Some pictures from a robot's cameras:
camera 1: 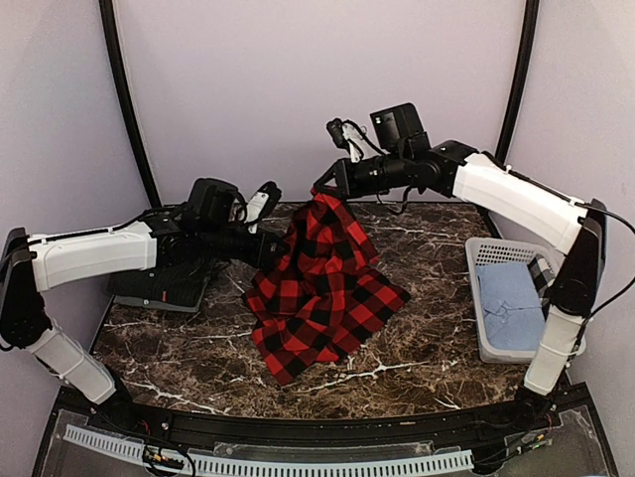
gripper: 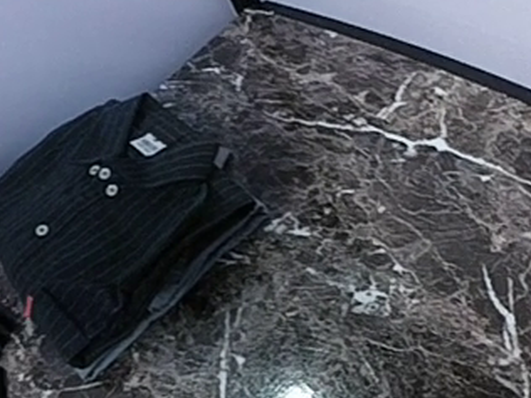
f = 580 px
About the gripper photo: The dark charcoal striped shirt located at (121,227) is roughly 22.0 centimeters across.
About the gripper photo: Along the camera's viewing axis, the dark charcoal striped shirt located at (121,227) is 51.4 centimeters out.
